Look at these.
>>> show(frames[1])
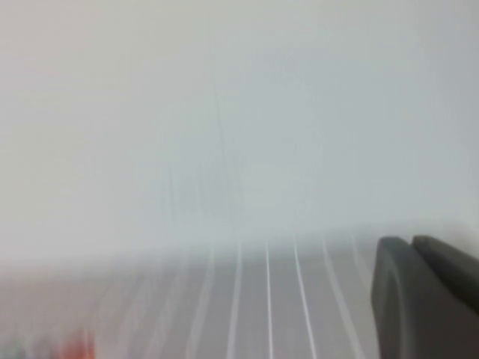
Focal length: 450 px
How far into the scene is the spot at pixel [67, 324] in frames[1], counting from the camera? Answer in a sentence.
The estimated depth of the spot at pixel [67, 324] in frames[1] from the camera is 642 millimeters.
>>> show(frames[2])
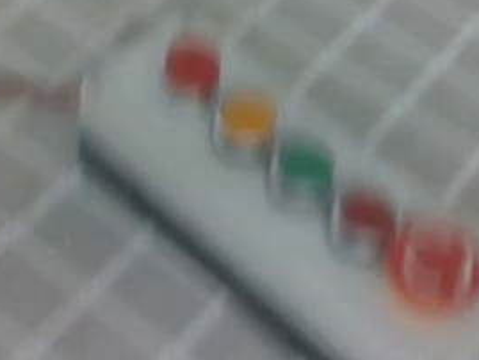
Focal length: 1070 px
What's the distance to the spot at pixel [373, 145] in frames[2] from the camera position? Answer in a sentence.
Measured from the camera, the spot at pixel [373, 145] in frames[2] is 559 millimeters away.
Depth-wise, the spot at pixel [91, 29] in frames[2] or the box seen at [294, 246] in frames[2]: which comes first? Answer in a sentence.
From the camera's viewpoint, the closer of the spot at pixel [91, 29] in frames[2] and the box seen at [294, 246] in frames[2] is the box seen at [294, 246] in frames[2].
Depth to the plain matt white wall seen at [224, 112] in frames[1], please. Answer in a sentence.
In camera coordinates, the plain matt white wall seen at [224, 112] in frames[1] has a depth of 661 millimeters.
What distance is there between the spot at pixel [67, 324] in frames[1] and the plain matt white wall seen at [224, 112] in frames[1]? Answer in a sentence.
A string stretched from the spot at pixel [67, 324] in frames[1] to the plain matt white wall seen at [224, 112] in frames[1] would measure 376 millimeters.
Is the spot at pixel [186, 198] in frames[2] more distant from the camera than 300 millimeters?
yes
